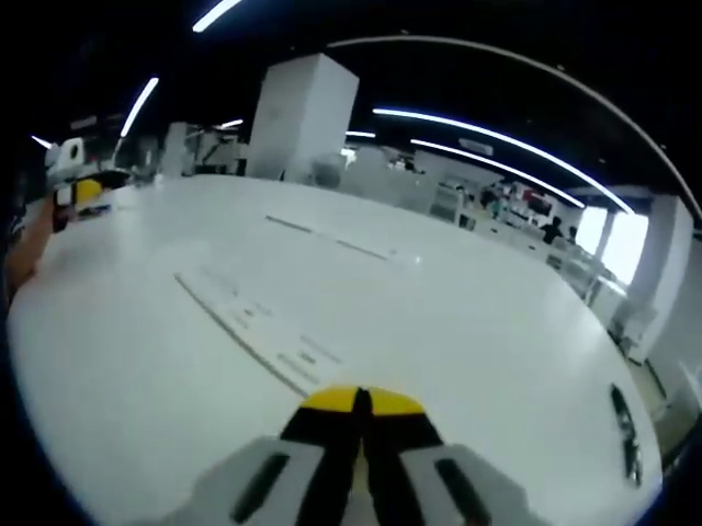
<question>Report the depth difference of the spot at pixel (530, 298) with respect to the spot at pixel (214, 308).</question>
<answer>5.0 inches.</answer>
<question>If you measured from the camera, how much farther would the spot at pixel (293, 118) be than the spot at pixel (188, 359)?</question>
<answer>75.9 inches.</answer>
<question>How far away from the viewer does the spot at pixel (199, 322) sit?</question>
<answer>5.2 inches.</answer>
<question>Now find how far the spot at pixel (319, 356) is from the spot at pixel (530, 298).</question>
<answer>12.5 inches.</answer>
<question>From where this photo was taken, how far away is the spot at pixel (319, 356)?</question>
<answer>5.3 inches.</answer>
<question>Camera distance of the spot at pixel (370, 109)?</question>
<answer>140.1 inches.</answer>
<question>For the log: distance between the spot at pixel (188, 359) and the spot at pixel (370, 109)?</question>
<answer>189.7 inches.</answer>
